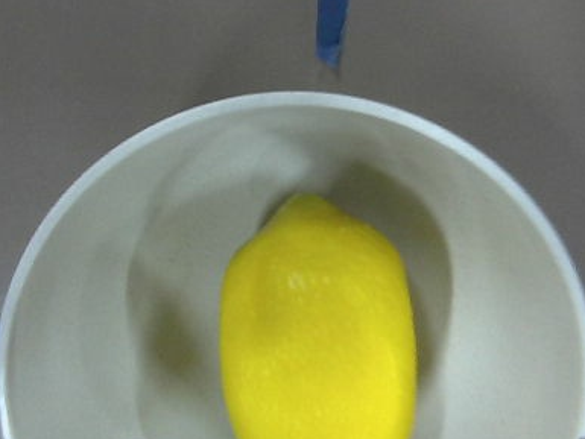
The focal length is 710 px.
> am i right that the surface at 170,60 is further from camera than the surface at 64,322
yes
> I'm checking: the surface at 167,341 further than 50cm from the camera?
no
> how far between the surface at 5,84 and the surface at 73,5
about 4.1cm
> The surface at 5,84 vs the surface at 227,365: is the first one nearer the camera?
no
> Of the surface at 283,336 and the surface at 73,5, is the latter farther from the camera?
yes
